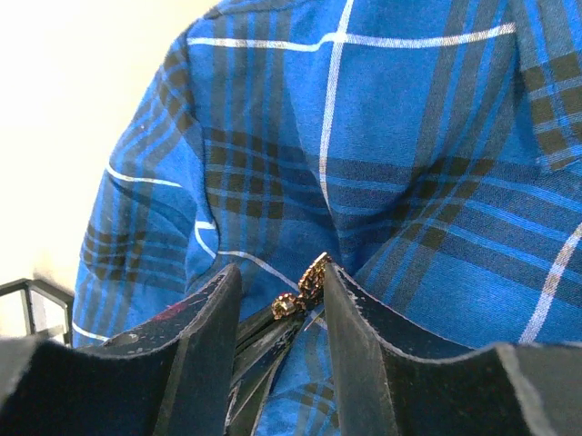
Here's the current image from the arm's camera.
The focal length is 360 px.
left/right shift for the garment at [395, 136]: right 4.3 centimeters
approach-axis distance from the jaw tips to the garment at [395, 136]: 3.1 centimeters
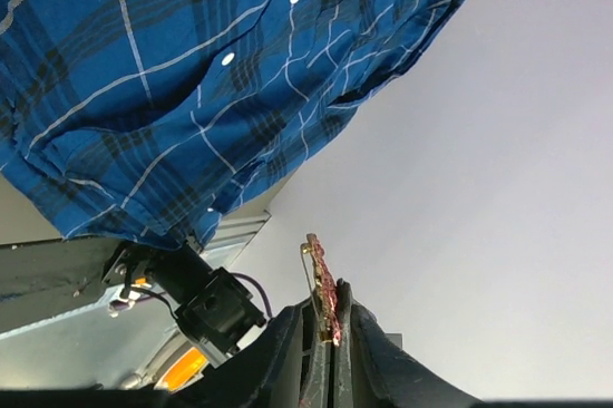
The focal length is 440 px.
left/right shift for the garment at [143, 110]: left 13.5 centimeters
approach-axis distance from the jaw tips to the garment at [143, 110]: 20.6 centimeters
